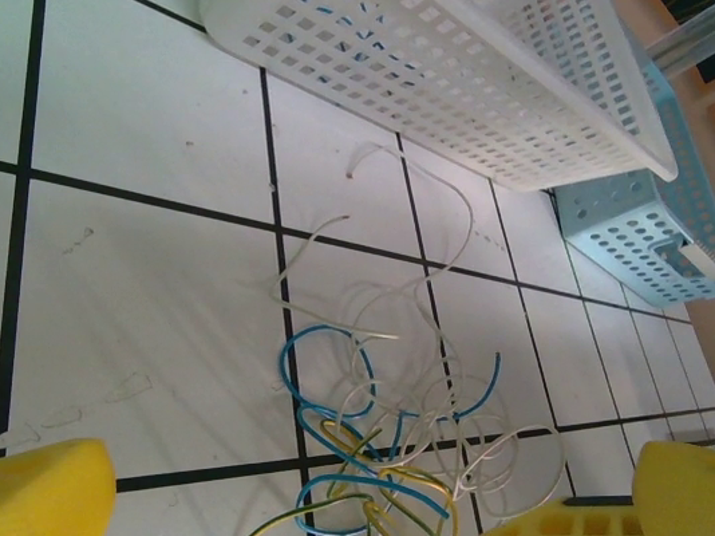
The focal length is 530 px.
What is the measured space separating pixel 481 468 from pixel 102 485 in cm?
21.9

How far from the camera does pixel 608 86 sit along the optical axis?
1.319 ft

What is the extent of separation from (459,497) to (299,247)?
0.142 meters

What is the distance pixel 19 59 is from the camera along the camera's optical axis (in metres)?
0.186

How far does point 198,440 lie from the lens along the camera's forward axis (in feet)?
0.587

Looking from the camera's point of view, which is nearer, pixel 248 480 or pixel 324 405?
pixel 248 480

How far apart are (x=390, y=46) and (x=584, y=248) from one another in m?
0.298

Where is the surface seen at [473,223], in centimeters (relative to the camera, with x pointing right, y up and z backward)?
(7.9, 3.0, -35.9)

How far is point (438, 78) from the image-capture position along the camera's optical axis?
0.260 m

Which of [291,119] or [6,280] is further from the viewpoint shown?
[291,119]

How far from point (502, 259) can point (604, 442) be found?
0.149m

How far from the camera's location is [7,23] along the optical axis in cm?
18.8

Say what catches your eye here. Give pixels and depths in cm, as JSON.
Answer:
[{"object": "white basket", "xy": [474, 70], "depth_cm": 24.9}]

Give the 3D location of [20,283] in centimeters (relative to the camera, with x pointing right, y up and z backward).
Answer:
(-10.2, -0.5, -16.0)

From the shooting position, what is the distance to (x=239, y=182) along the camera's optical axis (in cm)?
23.3

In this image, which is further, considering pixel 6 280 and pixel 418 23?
pixel 418 23

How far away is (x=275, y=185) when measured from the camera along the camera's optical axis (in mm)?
247

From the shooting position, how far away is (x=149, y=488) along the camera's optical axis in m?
0.163
